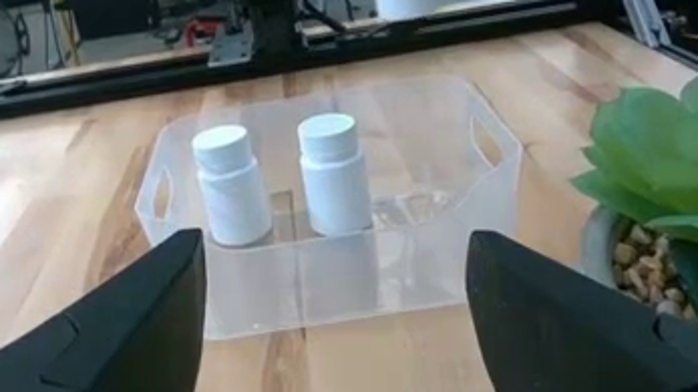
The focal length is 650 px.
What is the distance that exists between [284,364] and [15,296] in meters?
0.226

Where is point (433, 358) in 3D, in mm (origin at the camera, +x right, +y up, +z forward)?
(41, -82, 343)

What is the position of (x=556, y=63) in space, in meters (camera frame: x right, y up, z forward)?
(0.229, 0.150, 0.747)

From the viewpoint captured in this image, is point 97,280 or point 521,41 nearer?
point 97,280

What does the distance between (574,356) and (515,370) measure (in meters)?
0.016

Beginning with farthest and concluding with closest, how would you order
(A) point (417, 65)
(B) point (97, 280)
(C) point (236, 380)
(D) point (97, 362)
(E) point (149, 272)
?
(A) point (417, 65), (B) point (97, 280), (C) point (236, 380), (E) point (149, 272), (D) point (97, 362)

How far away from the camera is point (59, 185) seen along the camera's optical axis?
591 mm

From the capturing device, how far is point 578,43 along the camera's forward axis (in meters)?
0.792

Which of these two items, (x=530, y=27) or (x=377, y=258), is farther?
(x=530, y=27)

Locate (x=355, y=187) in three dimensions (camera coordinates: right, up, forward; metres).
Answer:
(0.003, 0.006, 0.422)

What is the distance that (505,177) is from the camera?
0.342m

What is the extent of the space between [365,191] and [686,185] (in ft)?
0.881

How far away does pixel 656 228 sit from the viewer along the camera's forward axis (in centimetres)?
17.1

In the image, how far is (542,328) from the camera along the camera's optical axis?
0.283 ft

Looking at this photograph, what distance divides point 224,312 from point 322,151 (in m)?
0.116

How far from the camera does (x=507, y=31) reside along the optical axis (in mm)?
859

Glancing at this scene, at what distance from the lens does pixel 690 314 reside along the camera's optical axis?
0.530ft

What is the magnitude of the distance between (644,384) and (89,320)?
0.189 ft

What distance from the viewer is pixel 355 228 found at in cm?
43.2

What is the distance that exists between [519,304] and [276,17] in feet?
2.361

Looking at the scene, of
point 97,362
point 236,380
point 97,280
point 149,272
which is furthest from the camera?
point 97,280

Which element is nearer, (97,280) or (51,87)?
(97,280)

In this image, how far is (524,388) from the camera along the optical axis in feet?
0.301
